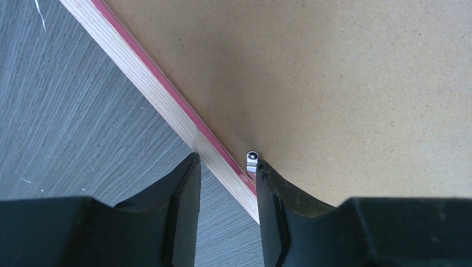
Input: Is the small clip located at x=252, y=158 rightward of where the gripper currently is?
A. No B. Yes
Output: B.
